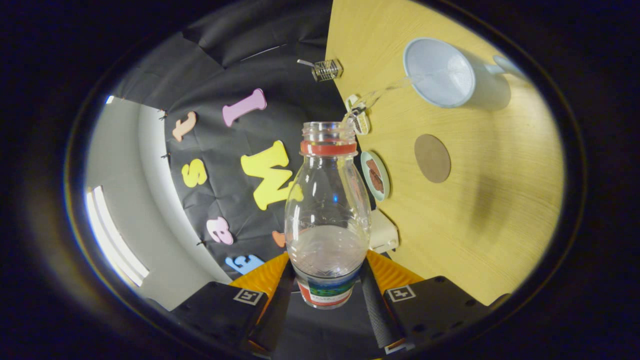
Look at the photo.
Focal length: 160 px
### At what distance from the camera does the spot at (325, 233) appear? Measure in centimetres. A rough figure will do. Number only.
9

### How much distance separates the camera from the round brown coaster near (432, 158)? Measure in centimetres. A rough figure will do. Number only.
25

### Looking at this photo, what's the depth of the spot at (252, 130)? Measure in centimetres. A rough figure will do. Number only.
85

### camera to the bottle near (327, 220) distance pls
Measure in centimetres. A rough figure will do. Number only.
9

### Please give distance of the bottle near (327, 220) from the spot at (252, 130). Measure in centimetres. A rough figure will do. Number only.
96

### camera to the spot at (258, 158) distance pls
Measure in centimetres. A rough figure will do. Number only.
89

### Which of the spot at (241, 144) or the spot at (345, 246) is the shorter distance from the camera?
spot at (345, 246)

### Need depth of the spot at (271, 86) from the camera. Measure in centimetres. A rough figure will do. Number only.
77

